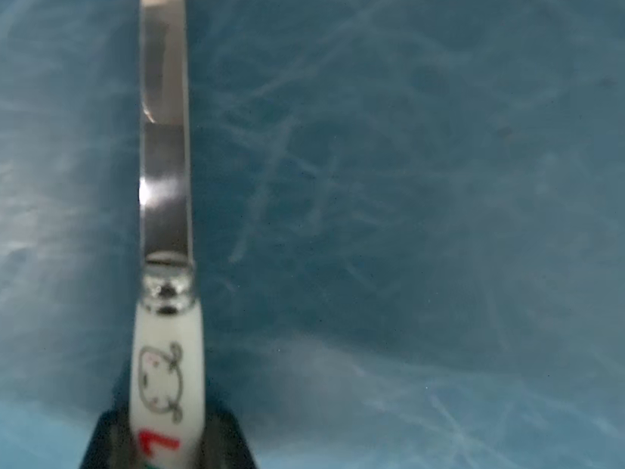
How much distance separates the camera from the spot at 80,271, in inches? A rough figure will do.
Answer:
Roughly 3 in
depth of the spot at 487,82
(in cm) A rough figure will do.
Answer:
Roughly 8 cm
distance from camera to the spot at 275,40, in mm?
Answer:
Roughly 69 mm
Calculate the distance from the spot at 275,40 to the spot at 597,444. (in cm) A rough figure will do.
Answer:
Roughly 9 cm
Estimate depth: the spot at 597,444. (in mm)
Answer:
Roughly 116 mm
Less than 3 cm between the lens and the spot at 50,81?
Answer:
Nope
